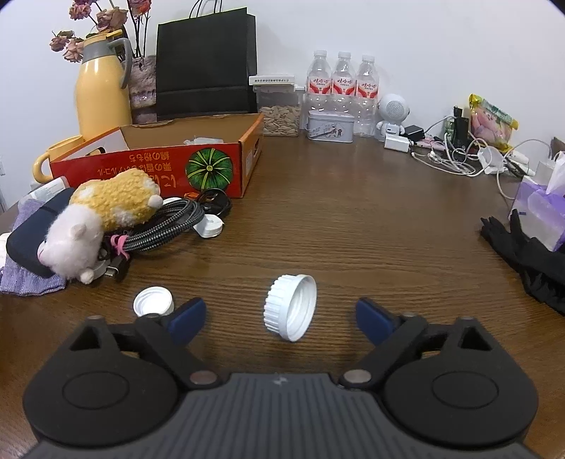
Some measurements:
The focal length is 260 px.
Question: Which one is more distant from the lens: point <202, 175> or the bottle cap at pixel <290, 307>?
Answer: Point <202, 175>

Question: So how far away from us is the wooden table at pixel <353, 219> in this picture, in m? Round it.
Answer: 0.28 metres

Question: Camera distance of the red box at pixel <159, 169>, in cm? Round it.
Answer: 29 centimetres

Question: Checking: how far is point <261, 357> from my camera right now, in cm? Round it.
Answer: 15 centimetres

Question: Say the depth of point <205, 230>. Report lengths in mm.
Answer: 241 millimetres

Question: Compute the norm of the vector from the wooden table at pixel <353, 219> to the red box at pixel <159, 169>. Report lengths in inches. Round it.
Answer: 9 inches

